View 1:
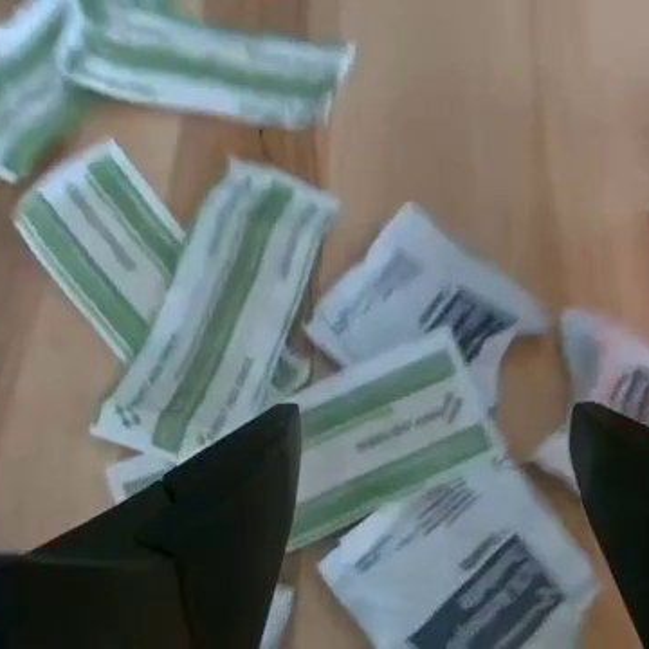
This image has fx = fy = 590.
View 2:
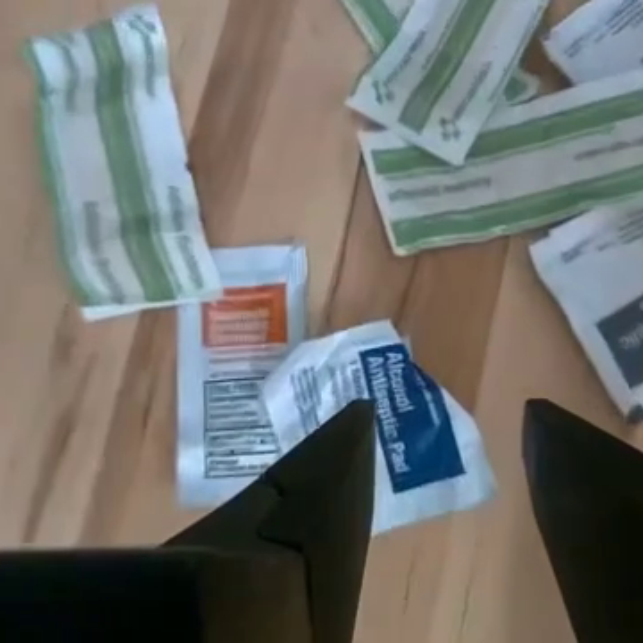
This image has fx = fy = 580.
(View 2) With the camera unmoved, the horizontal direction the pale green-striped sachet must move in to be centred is left.
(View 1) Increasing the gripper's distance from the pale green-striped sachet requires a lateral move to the right.
